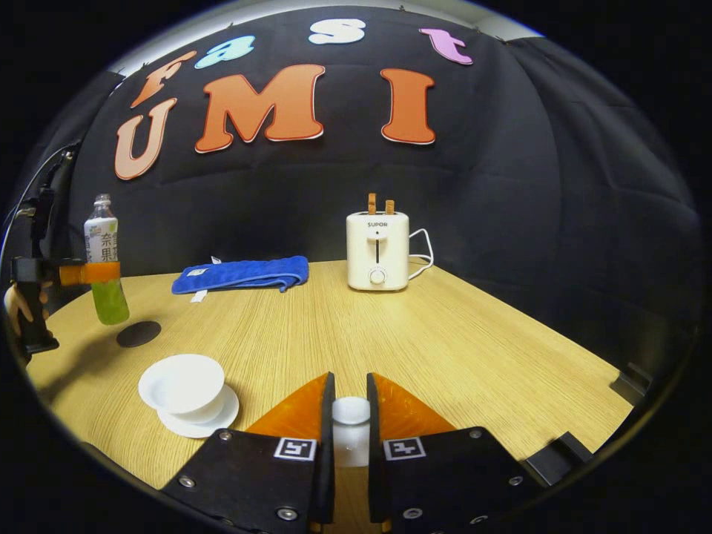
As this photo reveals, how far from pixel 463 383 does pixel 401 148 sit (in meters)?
0.639

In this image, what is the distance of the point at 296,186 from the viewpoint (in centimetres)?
59.5

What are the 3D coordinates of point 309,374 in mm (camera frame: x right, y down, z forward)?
(-48, 130, 224)

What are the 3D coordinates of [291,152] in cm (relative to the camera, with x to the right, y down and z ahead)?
(-16.8, -35.2, 55.4)

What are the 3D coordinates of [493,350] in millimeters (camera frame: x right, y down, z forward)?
(173, 116, 244)

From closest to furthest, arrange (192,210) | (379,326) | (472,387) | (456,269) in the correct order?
(472,387) < (379,326) < (192,210) < (456,269)

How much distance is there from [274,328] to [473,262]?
61.8 centimetres

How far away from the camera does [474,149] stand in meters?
0.587

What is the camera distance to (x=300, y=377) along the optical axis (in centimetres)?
21.9

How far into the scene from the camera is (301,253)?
67.4cm

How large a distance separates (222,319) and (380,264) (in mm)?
310

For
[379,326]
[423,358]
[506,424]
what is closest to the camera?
[506,424]

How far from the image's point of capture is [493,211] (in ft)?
1.987

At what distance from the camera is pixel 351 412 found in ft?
0.328

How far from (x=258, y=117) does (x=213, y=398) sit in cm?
70.9

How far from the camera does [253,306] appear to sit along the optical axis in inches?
16.10

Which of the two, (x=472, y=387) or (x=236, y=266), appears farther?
(x=236, y=266)

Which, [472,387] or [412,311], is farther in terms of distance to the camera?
[412,311]

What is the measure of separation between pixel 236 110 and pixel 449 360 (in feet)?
2.633

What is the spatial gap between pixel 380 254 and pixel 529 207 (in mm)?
494

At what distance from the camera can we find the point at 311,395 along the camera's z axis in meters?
0.112

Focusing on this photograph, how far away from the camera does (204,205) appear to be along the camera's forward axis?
56.7 cm

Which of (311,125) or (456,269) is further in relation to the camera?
(456,269)
